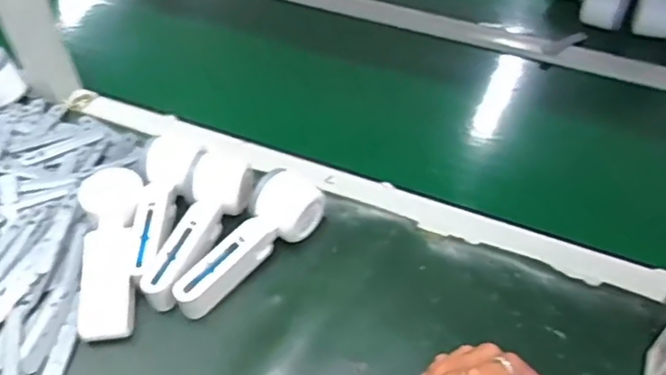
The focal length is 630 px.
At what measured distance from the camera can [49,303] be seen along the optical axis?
0.579 meters

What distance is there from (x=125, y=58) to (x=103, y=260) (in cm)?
61.0

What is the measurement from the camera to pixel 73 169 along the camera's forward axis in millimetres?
686

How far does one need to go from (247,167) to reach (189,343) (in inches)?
7.37

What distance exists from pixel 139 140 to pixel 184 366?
0.291 m

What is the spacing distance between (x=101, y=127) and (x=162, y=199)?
0.170 metres

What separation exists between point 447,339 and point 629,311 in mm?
171

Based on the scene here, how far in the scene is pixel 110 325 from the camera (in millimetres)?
549

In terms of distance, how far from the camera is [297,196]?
2.019 feet

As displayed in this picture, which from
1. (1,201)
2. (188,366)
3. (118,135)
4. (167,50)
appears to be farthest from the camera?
(167,50)

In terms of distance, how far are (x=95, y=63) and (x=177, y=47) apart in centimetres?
15.2

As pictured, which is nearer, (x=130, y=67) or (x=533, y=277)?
(x=533, y=277)

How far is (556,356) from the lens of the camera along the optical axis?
54.9 centimetres

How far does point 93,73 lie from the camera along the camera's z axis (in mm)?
1100

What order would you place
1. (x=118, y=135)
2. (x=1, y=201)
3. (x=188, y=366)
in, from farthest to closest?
(x=118, y=135) → (x=1, y=201) → (x=188, y=366)

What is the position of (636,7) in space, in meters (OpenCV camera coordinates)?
(0.428, -0.253, 0.890)

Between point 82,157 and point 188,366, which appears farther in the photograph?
point 82,157

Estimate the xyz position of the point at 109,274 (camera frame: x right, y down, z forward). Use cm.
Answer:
(-20.0, 7.8, 56.5)

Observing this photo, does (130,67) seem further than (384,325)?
Yes

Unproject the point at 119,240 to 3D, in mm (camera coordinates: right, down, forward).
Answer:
(-198, 49, 586)

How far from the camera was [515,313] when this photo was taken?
0.560 m

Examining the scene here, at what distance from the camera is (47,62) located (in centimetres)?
74.2

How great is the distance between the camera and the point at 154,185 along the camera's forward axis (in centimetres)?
63.3
